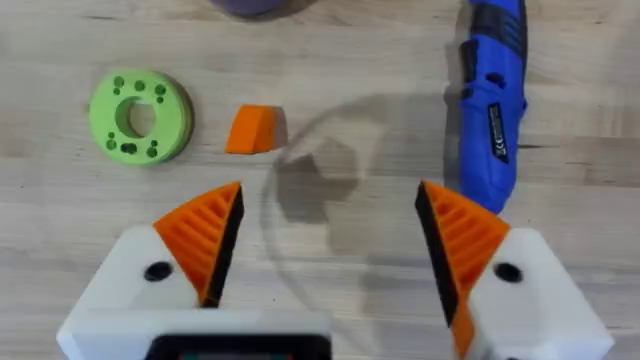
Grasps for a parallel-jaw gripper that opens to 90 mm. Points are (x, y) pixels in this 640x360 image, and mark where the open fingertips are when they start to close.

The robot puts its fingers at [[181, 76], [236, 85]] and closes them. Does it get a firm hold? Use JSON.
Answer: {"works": false, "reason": "misses"}

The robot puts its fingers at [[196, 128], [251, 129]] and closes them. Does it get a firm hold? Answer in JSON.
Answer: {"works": false, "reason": "finger_hits_object"}

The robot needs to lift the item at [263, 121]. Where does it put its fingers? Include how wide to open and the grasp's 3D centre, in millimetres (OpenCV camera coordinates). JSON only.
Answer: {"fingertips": [[222, 126], [277, 131]], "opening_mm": 44, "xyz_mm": [-60, -37, 294]}

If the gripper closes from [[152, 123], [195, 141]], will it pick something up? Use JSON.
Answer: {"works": true}

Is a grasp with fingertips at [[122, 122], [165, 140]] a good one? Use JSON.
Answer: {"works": false, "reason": "too_narrow"}

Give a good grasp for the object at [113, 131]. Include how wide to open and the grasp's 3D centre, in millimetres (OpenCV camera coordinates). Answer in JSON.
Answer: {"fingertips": [[142, 175], [146, 124]], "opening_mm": 49, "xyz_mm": [-173, -24, 352]}

